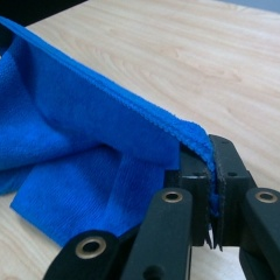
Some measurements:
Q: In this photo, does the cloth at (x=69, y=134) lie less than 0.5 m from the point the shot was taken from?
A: yes
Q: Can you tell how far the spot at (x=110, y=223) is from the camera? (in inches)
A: Measured from the camera, the spot at (x=110, y=223) is 7.8 in away.
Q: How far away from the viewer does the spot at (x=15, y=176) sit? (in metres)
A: The camera is separated from the spot at (x=15, y=176) by 0.245 m.
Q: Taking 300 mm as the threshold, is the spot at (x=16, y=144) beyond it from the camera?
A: no
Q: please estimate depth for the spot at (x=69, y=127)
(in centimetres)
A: The spot at (x=69, y=127) is at a depth of 23.5 cm.
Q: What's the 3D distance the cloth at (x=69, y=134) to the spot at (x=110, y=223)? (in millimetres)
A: The straight-line distance between the cloth at (x=69, y=134) and the spot at (x=110, y=223) is 90 mm.
